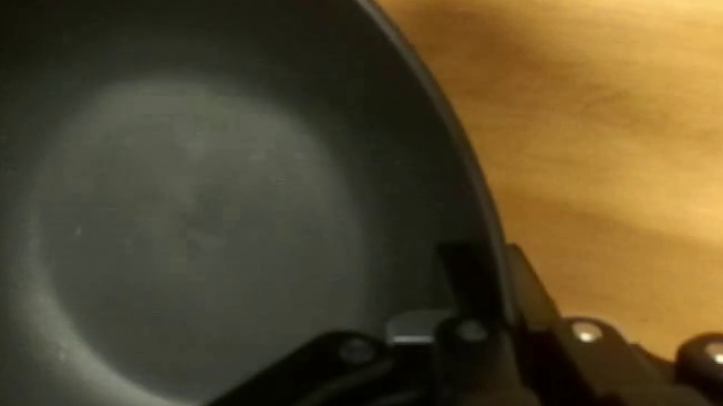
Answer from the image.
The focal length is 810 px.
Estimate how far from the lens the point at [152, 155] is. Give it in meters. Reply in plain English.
The depth of the point at [152, 155] is 0.223 m.
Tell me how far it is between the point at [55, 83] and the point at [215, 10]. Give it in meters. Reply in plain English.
The distance of the point at [55, 83] from the point at [215, 10] is about 0.055 m.
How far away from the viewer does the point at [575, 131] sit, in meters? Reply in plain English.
Relative to the camera, the point at [575, 131] sits at a depth of 0.252 m.
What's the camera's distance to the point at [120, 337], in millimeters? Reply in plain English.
The distance between the lens and the point at [120, 337] is 233 mm.
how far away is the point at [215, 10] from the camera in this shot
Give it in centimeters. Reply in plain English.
Along the camera's viewing axis, the point at [215, 10] is 18.4 cm out.
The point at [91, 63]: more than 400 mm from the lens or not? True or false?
false
